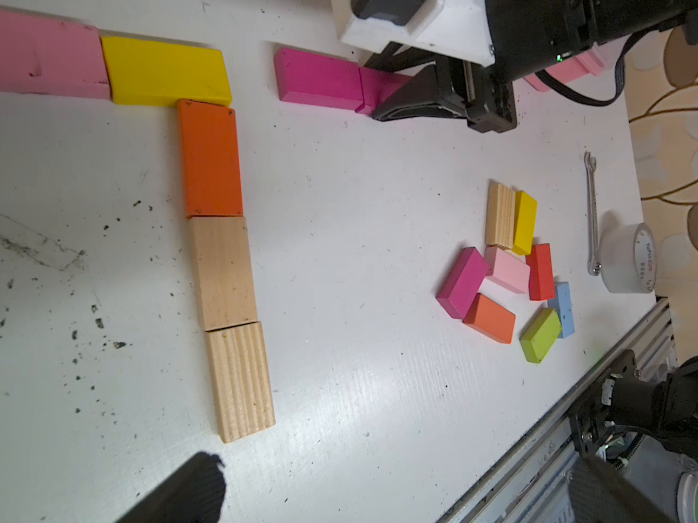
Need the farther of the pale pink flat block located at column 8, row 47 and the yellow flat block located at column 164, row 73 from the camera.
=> The yellow flat block.
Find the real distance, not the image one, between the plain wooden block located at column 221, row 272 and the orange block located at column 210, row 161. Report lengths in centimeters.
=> About 5.9 centimeters apart.
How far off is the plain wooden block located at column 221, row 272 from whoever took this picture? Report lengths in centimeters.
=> The depth is 20.6 centimeters.
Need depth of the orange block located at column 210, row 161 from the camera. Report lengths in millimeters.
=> 205 millimeters or so.
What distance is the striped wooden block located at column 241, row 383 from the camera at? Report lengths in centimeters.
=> 20.9 centimeters from the camera.
